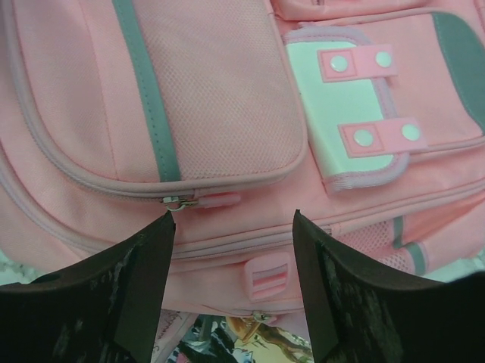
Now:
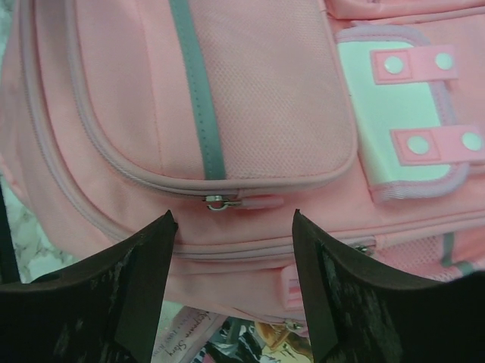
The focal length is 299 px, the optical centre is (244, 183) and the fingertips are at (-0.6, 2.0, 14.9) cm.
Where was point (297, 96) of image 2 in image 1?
[249, 96]
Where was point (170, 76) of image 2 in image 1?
[123, 82]
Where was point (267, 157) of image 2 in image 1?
[221, 157]
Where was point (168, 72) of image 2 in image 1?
[121, 79]
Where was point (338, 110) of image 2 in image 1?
[289, 108]
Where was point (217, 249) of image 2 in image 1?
[181, 248]
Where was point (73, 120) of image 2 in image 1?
[21, 129]
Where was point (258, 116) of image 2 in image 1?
[210, 117]
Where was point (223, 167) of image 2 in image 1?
[177, 169]
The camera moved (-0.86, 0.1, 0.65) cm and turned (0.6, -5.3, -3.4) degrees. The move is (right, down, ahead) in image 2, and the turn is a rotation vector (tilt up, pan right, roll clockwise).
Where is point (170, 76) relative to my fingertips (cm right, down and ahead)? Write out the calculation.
In image 1: (123, 82)
Lens distortion: small, but the shift is too small to rely on once the turn is undone
Depth ≈ 14.2 cm
Right of the camera = (x − centre x) × depth / focal length = (170 − 244) × 14.2 / 299 = -3.5 cm
Down from the camera = (y − centre y) × depth / focal length = (76 − 183) × 14.2 / 299 = -5.1 cm
From the fingertips = (right, down, depth) − fingertips = (-3.5, -5.1, 14.2) − (-0.6, 2.0, 14.9) = (-2.9, -7.1, -0.7) cm
Would the fingertips close on that exact spot? no
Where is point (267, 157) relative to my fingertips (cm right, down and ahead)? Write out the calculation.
In image 1: (221, 157)
Lens distortion: small
With the camera's turn undone = (221, 157) rotated by (-0.6, 5.3, 3.4) degrees = (250, 160)
Disparity in x = 250 − 267 = -17 px
Pixels from centre = 250 − 244 = 6 px
Depth = (focal length × move right − pixels from centre × move ahead) / disparity = (299 × (-0.86) − 6 × 0.65) / (-17) = (-257.14 − 3.9) / (-17) = -261.04 / (-17) = 15.4 cm
Right of the camera = (x − centre x) × depth / focal length = (267 − 244) × 15.4 / 299 = 1.2 cm
Down from the camera = (y − centre y) × depth / focal length = (157 − 183) × 15.4 / 299 = -1.3 cm
From the fingertips = (right, down, depth) − fingertips = (1.2, -1.3, 15.4) − (-0.6, 2.0, 14.9) = (1.8, -3.3, 0.5) cm
Would the fingertips close on that exact spot? no
